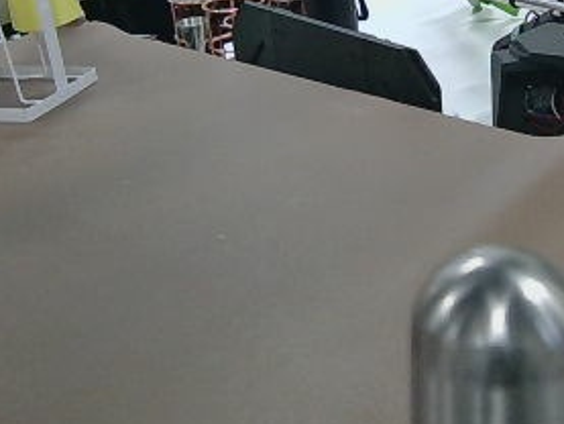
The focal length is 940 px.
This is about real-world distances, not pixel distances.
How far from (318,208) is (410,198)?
2.85 inches

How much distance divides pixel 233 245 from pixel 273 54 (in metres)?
0.494

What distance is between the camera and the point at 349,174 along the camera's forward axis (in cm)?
79.5

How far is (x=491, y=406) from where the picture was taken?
3.84 inches

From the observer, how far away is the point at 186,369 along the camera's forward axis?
586 millimetres

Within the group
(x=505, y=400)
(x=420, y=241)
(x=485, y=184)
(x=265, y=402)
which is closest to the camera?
(x=505, y=400)

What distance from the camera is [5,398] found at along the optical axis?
592mm

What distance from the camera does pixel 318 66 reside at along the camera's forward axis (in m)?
1.072

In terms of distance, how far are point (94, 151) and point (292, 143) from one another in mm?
190

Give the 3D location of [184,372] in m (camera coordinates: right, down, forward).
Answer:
(-0.056, 0.093, 0.584)

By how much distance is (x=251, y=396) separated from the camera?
554mm

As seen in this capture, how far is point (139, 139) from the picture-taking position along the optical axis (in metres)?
0.934

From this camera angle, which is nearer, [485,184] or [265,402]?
[265,402]

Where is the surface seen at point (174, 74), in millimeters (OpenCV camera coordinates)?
(-123, -158, 1094)

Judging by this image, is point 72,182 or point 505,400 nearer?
point 505,400

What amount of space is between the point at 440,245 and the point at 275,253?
120 mm

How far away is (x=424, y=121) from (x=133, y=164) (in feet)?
0.882

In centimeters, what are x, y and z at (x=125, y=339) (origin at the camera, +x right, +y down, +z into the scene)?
(-9.7, 7.9, 62.6)

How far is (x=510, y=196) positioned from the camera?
0.716 m

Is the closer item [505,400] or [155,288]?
[505,400]

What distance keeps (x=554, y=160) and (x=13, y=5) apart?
0.610m

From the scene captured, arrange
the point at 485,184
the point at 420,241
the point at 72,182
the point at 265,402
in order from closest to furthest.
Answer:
the point at 265,402, the point at 420,241, the point at 485,184, the point at 72,182

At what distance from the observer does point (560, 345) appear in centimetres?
9.8
